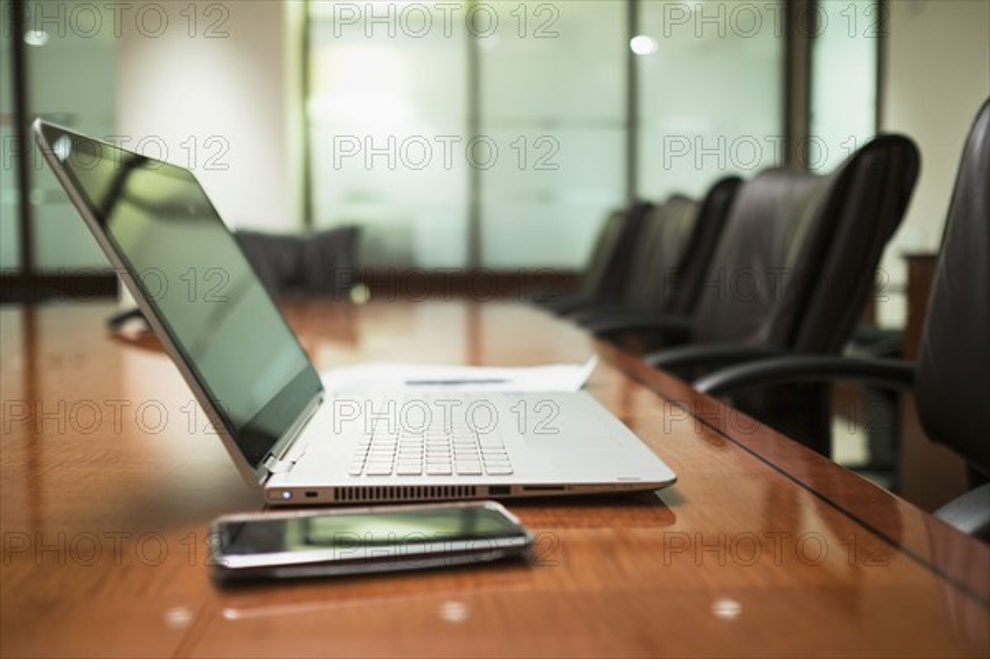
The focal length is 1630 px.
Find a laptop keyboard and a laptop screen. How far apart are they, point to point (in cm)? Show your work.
Laptop keyboard: pixel (429, 453), depth ≈ 94.4 cm
Laptop screen: pixel (195, 286), depth ≈ 96.1 cm
Offset in the image plane ≈ 17.0 cm
Depth offset = 96.1 - 94.4 = 1.7 cm
Straight-line distance = √(offset in the image plane² + depth offset²) = √(17.0² + 1.7²) = 17.1 cm
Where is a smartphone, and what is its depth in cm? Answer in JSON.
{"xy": [365, 540], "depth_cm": 77.9}
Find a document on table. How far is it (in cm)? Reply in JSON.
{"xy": [456, 379], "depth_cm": 136.8}
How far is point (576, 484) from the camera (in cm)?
88.1
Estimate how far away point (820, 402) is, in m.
1.64
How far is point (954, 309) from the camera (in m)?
1.24
